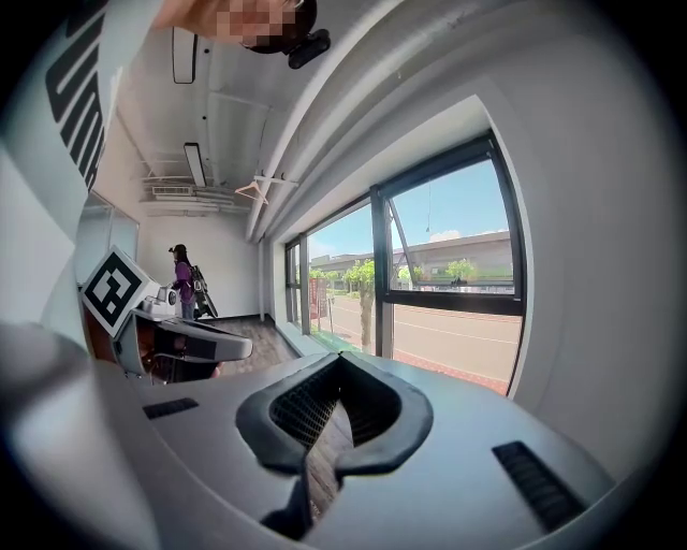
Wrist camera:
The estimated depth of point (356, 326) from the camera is 1.64 meters.
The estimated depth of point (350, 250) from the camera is 1.69 meters.
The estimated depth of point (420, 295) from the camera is 0.98 meters.
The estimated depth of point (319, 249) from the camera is 2.27 meters.
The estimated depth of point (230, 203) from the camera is 3.08 meters.
